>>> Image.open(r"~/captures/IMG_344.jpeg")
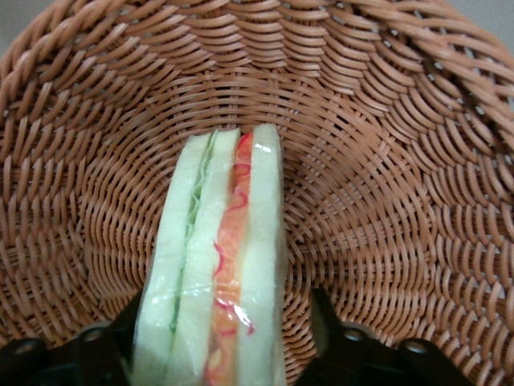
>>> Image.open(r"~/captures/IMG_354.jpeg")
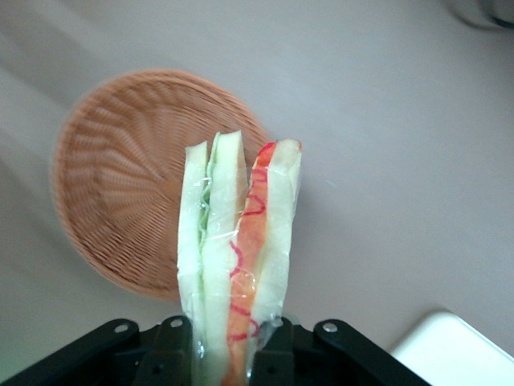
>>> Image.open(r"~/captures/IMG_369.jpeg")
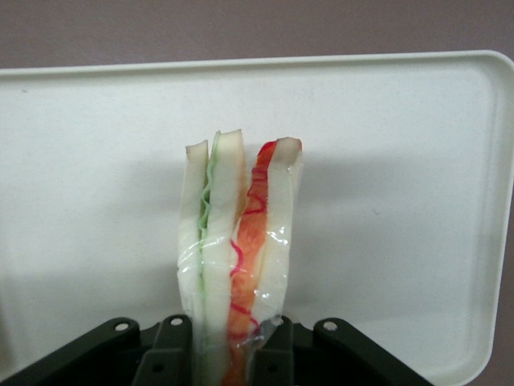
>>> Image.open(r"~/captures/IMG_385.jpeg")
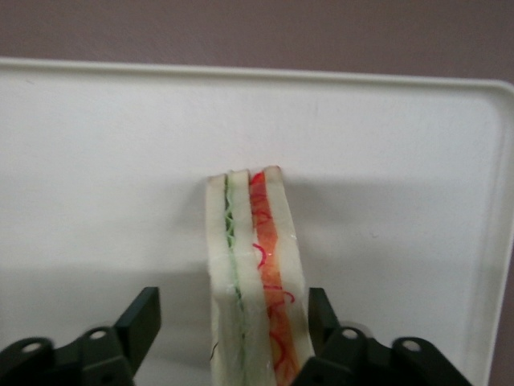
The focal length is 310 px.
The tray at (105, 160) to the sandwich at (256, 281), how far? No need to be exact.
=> About 0.13 meters
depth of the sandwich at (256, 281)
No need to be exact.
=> About 0.14 meters
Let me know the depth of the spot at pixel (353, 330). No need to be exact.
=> About 0.11 meters
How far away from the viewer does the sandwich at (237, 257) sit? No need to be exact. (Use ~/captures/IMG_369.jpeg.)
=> About 0.12 meters
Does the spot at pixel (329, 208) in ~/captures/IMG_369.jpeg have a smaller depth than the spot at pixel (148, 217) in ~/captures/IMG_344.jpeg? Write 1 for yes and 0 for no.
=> 0
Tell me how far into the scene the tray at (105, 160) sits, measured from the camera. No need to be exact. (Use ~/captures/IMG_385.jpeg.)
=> About 0.20 meters
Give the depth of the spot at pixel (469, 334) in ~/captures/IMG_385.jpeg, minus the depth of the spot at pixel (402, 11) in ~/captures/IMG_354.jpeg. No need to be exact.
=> -0.13 meters
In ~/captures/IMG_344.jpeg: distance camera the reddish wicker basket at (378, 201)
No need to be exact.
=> About 0.16 meters
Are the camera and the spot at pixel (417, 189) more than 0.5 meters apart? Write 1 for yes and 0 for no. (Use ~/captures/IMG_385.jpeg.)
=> 0
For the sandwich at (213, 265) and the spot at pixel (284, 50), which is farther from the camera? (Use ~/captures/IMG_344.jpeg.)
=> The spot at pixel (284, 50)
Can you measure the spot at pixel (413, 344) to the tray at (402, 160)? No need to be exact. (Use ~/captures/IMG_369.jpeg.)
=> About 0.15 meters
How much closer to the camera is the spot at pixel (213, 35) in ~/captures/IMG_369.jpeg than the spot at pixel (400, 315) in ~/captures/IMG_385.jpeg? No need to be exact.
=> 0.04 meters
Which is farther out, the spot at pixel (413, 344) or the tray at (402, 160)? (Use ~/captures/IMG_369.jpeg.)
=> The spot at pixel (413, 344)
